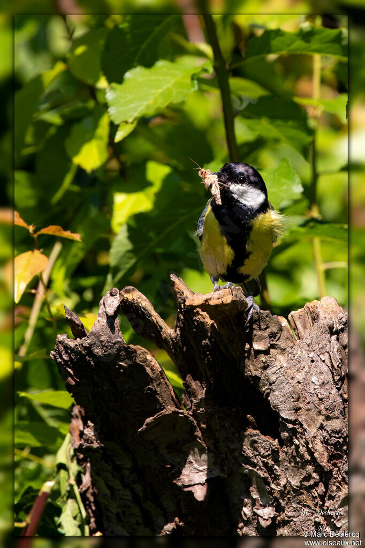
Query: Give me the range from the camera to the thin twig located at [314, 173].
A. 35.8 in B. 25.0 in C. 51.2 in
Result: B
